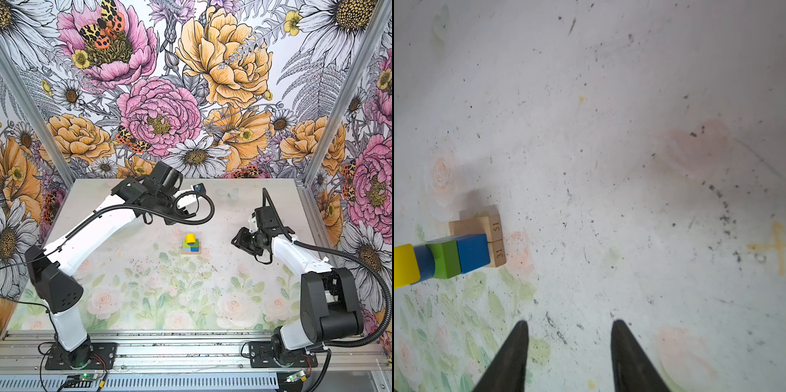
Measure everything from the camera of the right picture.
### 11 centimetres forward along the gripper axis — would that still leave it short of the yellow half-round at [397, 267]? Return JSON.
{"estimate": false}

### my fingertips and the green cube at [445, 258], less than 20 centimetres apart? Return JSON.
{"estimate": true}

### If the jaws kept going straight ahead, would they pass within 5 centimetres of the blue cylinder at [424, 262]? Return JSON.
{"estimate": false}

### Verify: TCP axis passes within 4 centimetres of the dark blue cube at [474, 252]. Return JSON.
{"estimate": false}

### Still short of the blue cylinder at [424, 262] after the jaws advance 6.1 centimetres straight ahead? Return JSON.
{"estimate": true}

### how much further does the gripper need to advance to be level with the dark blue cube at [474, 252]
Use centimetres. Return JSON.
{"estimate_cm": 11.0}

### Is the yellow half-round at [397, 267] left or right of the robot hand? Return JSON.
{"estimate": "left"}

